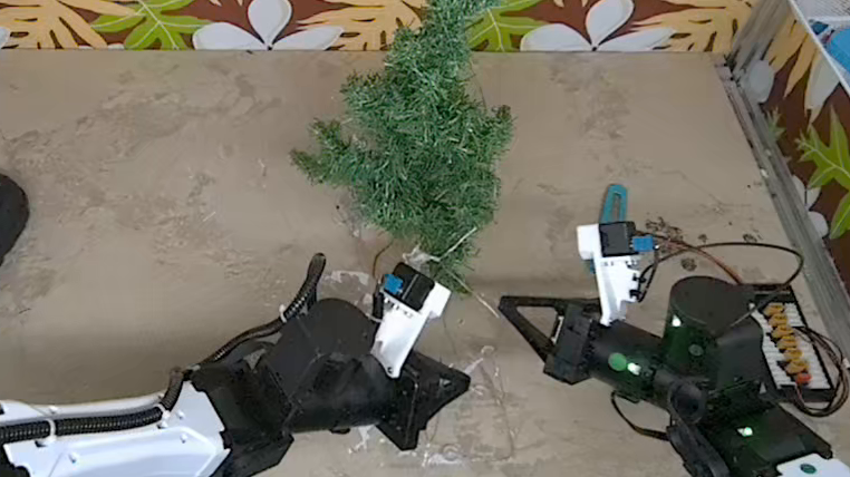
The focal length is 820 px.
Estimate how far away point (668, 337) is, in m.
0.658
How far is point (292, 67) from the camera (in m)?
1.235
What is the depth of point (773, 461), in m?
0.589
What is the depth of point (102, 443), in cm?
51.4
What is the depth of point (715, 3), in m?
1.203
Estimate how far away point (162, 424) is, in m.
0.556
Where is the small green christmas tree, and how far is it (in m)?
(416, 145), 0.790 m
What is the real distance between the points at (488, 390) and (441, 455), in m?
0.090
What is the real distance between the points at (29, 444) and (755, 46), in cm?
117.3
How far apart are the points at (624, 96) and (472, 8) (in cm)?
56.1
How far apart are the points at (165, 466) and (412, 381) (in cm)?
22.6
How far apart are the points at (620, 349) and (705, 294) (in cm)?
9.3
